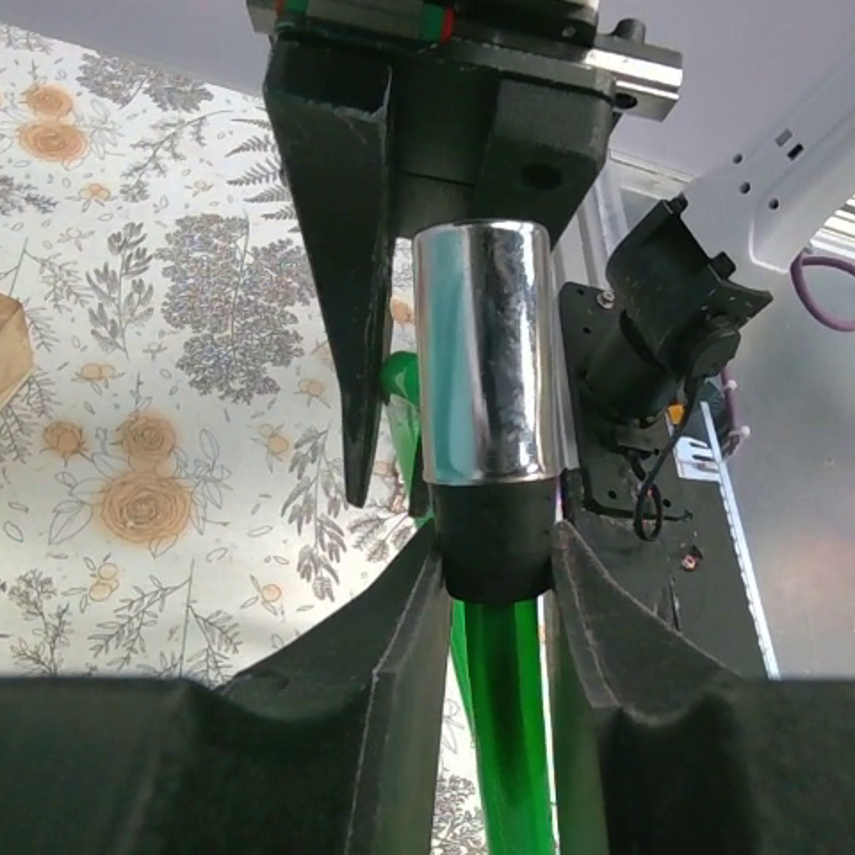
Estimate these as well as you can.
### Estimate depth: the chrome cylinder at (483, 275).
0.105 metres

### Let's figure out how wide the chrome cylinder at (483, 275) is.
0.020 metres

### Need to know how long the chrome cylinder at (483, 275) is before moving on.
0.037 metres

